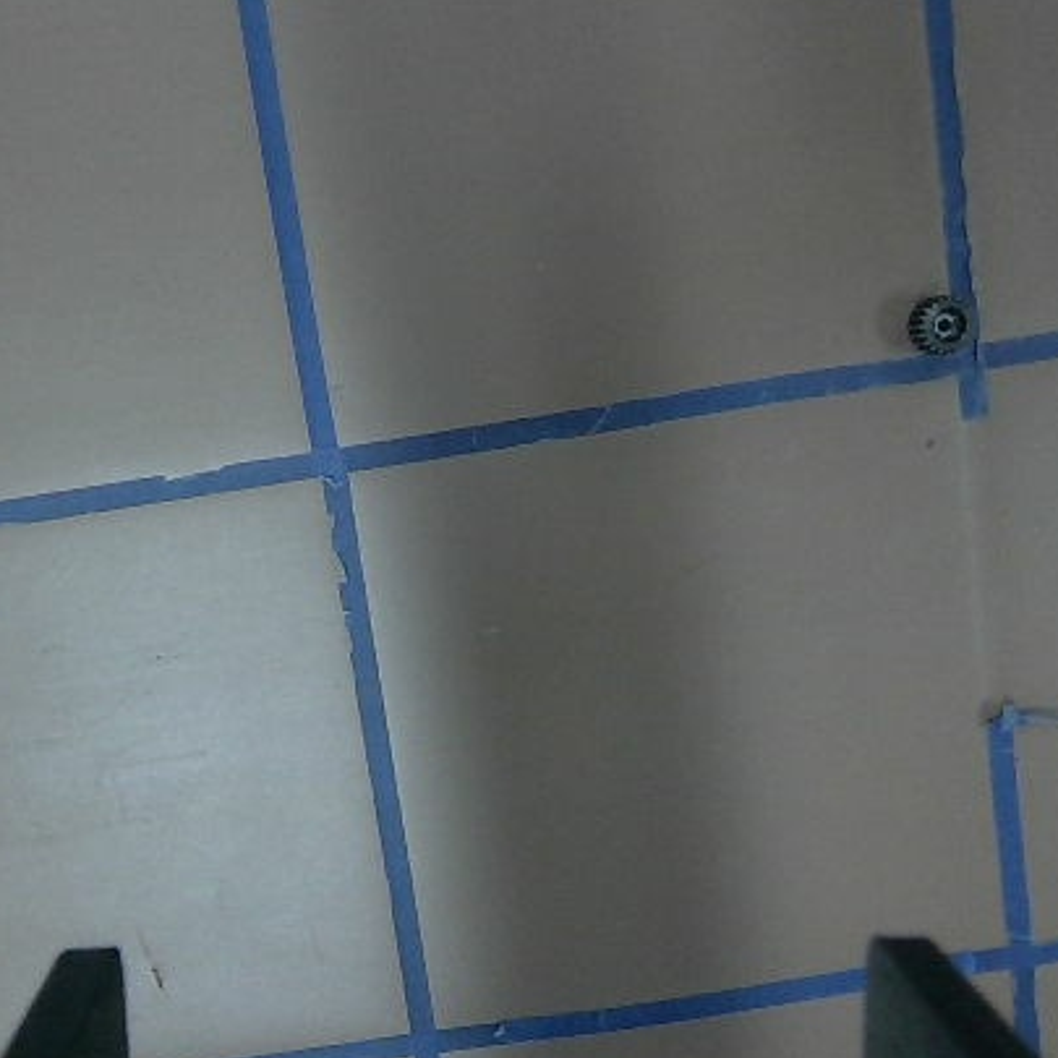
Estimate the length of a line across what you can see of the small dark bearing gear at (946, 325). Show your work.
Real size ≈ 2.4 cm
Edge pixels: (907, 325), (973, 325)
Size in pixels = 973 - 907 = 66 px
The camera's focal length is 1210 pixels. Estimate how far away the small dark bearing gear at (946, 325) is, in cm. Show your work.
Depth = focal length · real size / size in pixels = 1210 · 2.4 / 66 = 44.0 cm
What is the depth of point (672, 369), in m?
0.454
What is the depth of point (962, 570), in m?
0.463
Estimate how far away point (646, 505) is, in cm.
46.1
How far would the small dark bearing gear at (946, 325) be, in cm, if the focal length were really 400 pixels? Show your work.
Depth = focal length · real size / size in pixels = 400 · 2.4 / 66 = 14.5 cm
